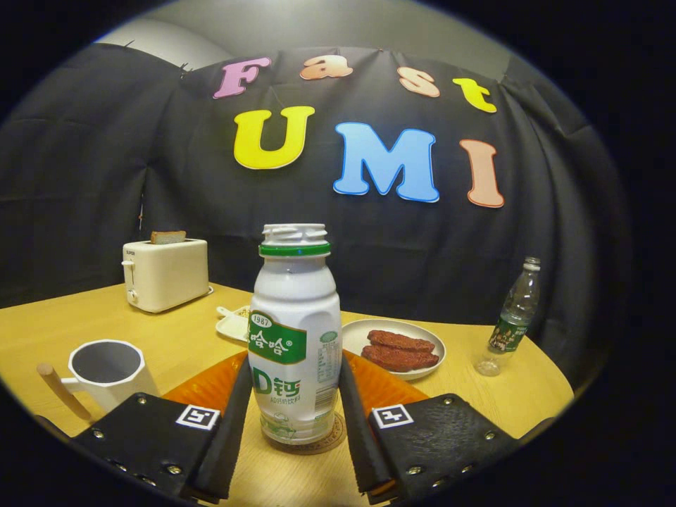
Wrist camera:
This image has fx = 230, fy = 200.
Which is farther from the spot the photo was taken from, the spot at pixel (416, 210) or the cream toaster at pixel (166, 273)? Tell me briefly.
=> The more distant is the spot at pixel (416, 210).
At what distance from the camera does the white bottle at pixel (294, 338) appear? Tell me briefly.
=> Its depth is about 10.0 cm.
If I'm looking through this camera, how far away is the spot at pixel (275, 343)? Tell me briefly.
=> Maybe 10.0 cm.
